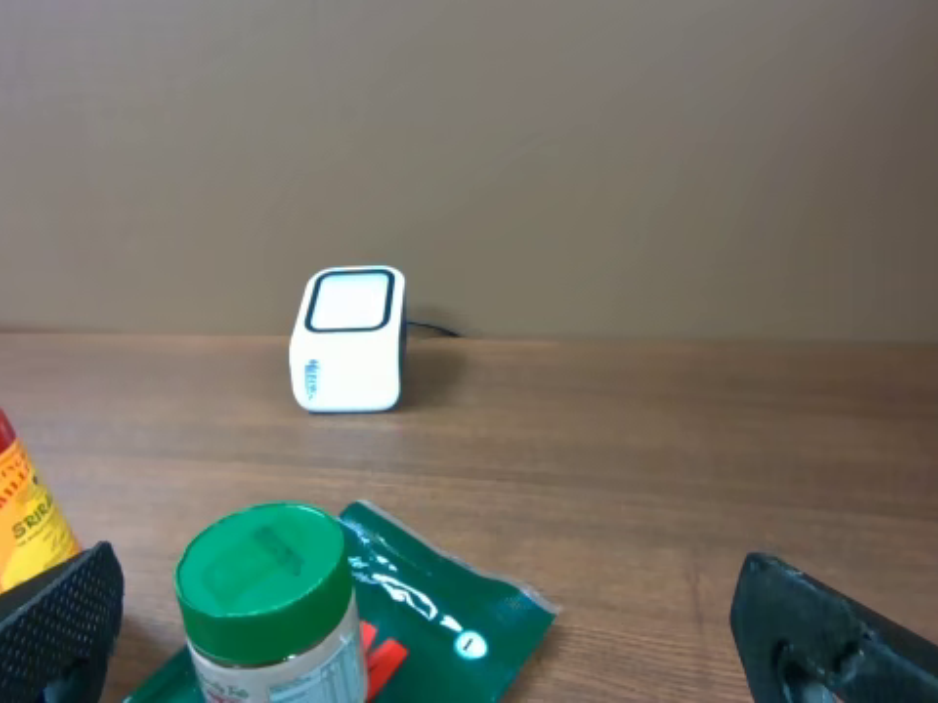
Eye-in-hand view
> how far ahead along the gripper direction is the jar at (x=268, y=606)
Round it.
9 centimetres
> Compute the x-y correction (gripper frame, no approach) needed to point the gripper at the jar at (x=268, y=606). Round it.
left: 6 centimetres; down: 10 centimetres
